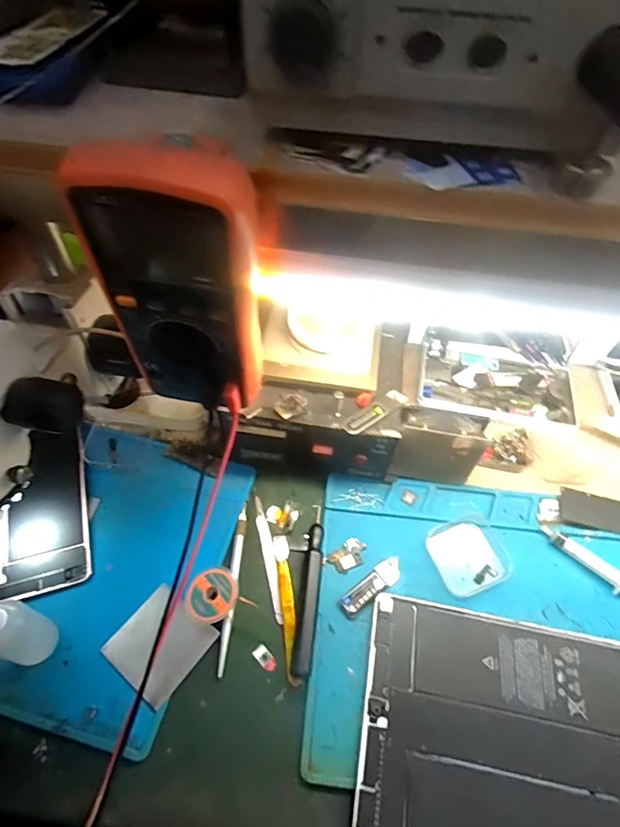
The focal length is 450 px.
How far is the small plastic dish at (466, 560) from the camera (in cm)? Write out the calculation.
Edge pixels: (449, 523), (484, 591)
Physical span ≈ 7.0 cm
Span in the image = √((484 − 449)² + (591 − 523)²) = 76 px
Distance = focal length × physical span ÷ span in the image = 450 × 7.0 ÷ 76 = 41.4 cm
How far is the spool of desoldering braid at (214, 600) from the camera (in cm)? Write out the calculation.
Edge pixels: (212, 568), (211, 625)
Physical span ≈ 4.8 cm
Span in the image = √((212 − 211)² + (625 − 568)²) = 57 px
Distance = focal length × physical span ÷ span in the image = 450 × 4.8 ÷ 57 = 37.9 cm
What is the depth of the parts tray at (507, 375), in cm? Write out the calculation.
Edge pixels: (424, 372), (569, 381)
Physical span ≈ 17.5 cm
Span in the image = √((569 − 424)² + (381 − 372)²) = 145 px
Distance = focal length × physical span ÷ span in the image = 450 × 17.5 ÷ 145 = 54.3 cm
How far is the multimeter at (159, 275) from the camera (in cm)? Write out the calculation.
Edge pixels: (159, 142), (159, 396)
Physical span ≈ 15.2 cm
Span in the image = 396 − 142 = 254 px
Distance = focal length × physical span ÷ span in the image = 450 × 15.2 ÷ 254 = 26.9 cm
